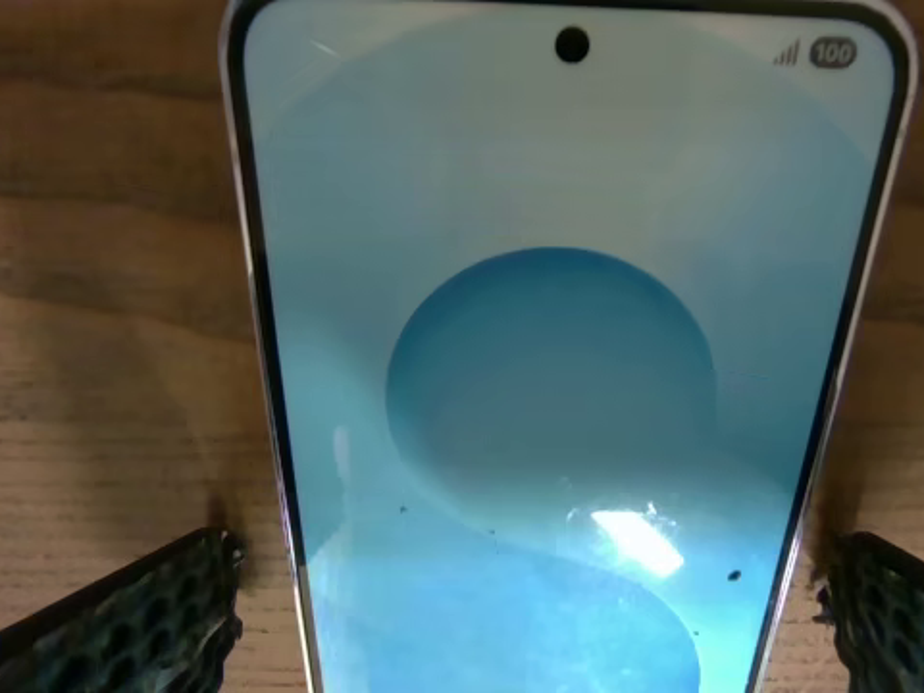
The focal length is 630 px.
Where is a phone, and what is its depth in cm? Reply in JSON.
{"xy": [566, 183], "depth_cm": 6.7}
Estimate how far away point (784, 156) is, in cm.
6.7
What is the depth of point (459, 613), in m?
0.090
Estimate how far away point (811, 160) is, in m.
0.067
